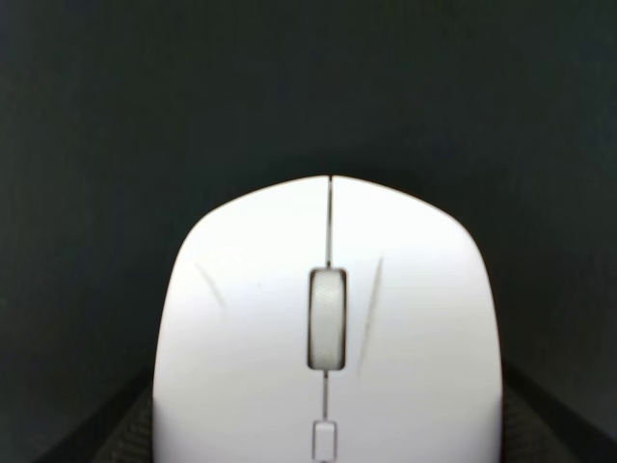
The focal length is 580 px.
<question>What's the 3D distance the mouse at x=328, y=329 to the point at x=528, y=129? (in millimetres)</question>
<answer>53 millimeters</answer>
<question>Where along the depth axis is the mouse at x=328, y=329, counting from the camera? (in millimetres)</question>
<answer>93 millimeters</answer>
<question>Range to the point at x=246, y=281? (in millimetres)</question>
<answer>93 millimeters</answer>
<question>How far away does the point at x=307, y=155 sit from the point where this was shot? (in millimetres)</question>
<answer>106 millimeters</answer>
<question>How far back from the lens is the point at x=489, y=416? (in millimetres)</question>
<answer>92 millimeters</answer>
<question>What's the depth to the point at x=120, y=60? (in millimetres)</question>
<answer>99 millimeters</answer>
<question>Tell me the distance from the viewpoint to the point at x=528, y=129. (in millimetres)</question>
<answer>108 millimeters</answer>
